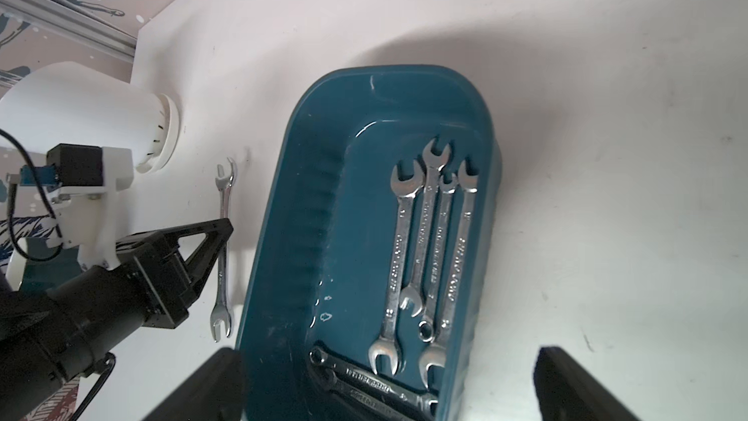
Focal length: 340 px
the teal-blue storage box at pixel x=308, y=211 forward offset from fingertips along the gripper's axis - 17.9 cm
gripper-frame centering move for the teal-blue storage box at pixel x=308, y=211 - 6.6 cm left; 6.8 cm down
